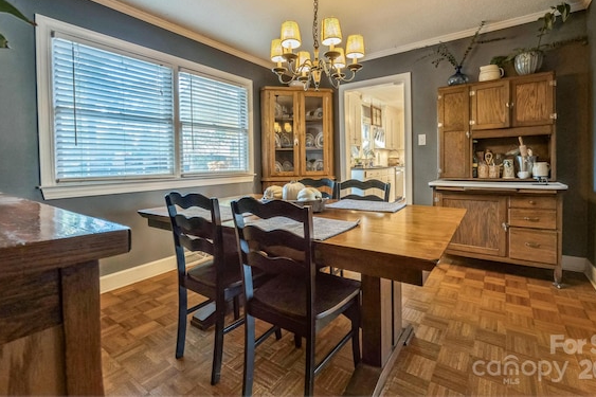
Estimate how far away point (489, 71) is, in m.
2.805
